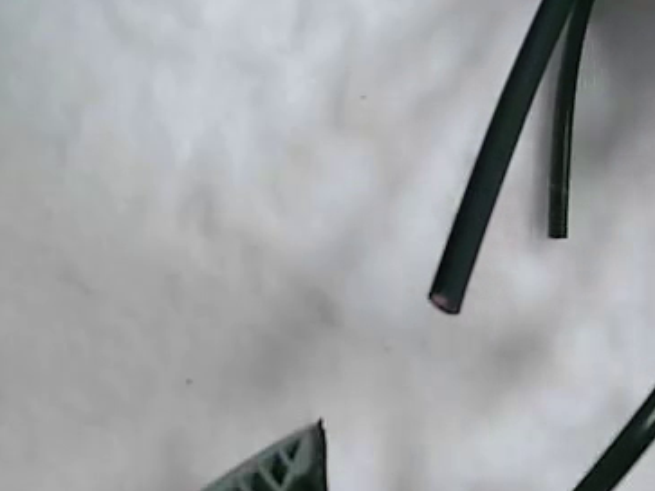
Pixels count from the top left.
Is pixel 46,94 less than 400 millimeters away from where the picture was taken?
Yes.
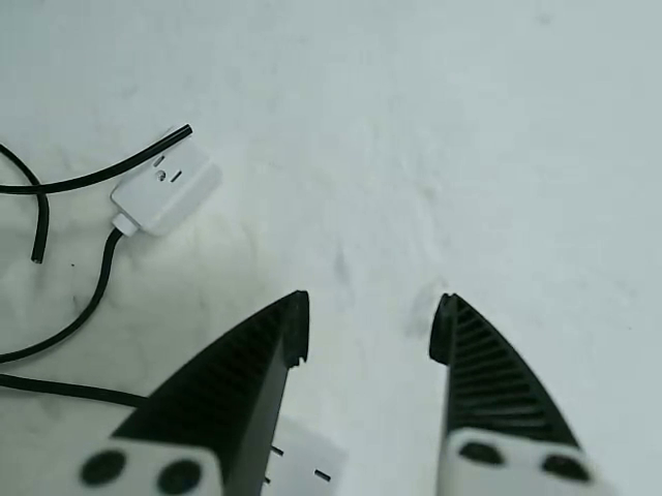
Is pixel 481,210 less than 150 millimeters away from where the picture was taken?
No.
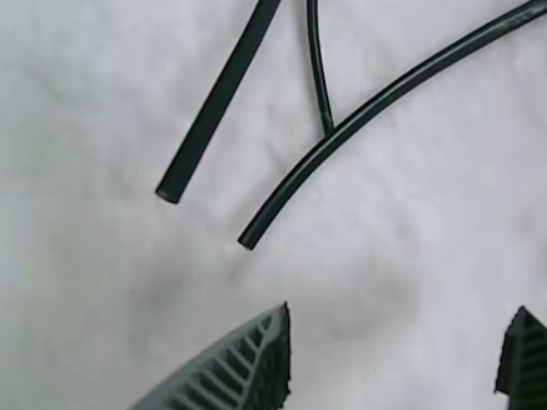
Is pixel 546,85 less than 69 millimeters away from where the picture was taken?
No.
